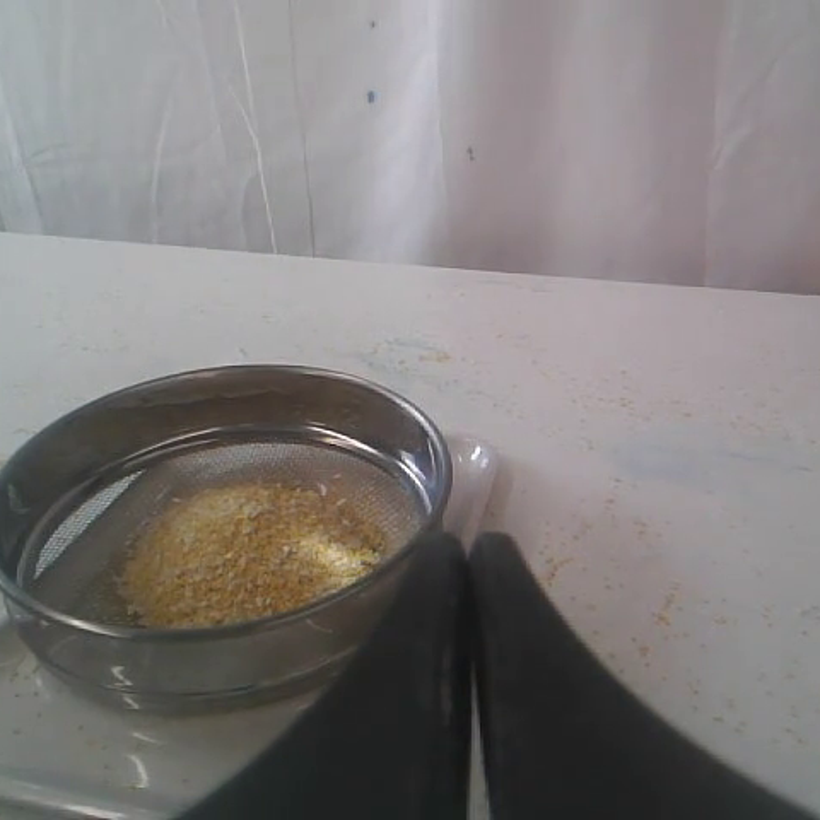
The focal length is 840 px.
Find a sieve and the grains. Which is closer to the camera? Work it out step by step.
Sieve: at (216, 496), depth ≈ 43.7 cm
Grains: at (250, 550), depth ≈ 38.5 cm
Depths: 38.5 < 43.7
Closer: grains
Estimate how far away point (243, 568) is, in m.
0.376
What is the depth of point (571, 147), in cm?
75.7
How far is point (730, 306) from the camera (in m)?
0.680
